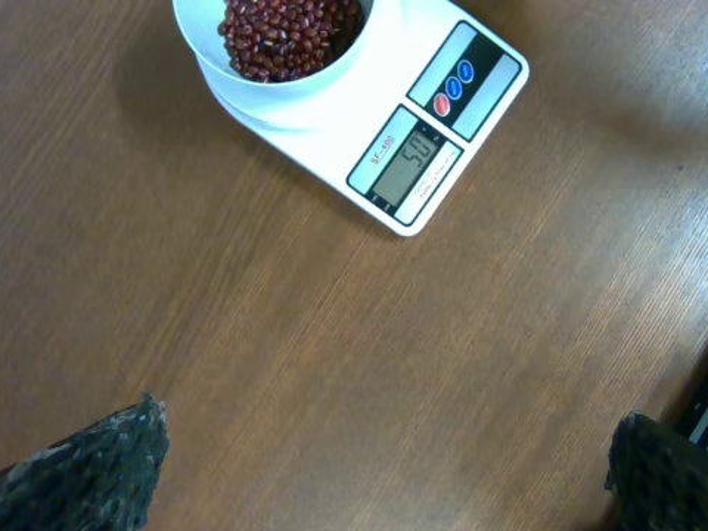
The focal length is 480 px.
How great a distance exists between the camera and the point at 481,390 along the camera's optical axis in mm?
335

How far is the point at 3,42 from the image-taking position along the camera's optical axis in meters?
0.395

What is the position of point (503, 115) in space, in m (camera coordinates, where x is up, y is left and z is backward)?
(0.110, -0.110, -0.343)

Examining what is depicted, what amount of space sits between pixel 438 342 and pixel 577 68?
22.6cm

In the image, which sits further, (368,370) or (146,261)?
(146,261)

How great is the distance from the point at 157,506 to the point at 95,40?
355 mm

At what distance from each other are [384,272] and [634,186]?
0.630ft

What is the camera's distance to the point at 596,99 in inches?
13.20

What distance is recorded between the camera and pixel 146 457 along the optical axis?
0.092 meters

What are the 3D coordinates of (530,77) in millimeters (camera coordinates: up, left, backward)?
(139, -130, -342)

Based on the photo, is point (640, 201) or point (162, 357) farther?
point (162, 357)

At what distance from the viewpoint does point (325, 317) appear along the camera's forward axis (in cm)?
35.2

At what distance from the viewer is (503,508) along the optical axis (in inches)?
12.97

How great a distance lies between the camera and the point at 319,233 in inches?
14.00

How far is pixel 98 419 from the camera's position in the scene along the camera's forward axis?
1.211 ft

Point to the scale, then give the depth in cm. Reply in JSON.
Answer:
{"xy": [431, 140], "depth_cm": 33.1}

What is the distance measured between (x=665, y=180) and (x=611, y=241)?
2.35 inches
